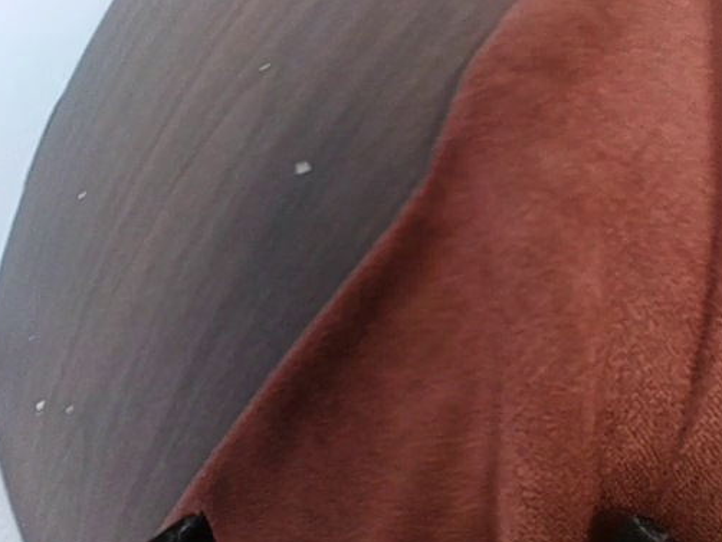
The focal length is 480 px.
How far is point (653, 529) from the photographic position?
7.3 cm

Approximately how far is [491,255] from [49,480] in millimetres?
309

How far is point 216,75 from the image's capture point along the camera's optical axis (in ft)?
0.630

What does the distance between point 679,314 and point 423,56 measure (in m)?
0.100

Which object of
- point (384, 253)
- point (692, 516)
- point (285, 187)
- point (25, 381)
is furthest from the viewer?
point (25, 381)

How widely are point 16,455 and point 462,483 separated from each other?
36.8 cm

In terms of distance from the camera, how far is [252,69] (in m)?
0.178

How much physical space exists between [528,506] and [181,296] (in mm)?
145

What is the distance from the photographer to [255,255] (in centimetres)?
16.0

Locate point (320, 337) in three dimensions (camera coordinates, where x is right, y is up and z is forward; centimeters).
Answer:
(-1.2, -1.8, 13.4)

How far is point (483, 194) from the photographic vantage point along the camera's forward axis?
0.112 m

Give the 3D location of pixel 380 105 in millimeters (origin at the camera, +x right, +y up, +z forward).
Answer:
(5, 49, 140)

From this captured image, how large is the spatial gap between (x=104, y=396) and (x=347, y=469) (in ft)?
0.502

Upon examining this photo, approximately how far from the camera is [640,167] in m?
0.092

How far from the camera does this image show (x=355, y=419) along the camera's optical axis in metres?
0.122

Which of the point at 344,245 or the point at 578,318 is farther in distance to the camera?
the point at 344,245

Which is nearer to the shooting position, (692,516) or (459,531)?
(692,516)

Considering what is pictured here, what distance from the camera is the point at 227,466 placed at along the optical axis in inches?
5.87

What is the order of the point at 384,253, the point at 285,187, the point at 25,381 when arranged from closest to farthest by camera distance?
1. the point at 384,253
2. the point at 285,187
3. the point at 25,381

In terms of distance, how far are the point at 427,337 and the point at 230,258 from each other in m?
0.083

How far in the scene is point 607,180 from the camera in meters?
0.095

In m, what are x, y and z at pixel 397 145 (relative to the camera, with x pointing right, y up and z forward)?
(0.010, 0.035, 0.134)

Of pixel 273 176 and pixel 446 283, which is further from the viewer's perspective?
pixel 273 176
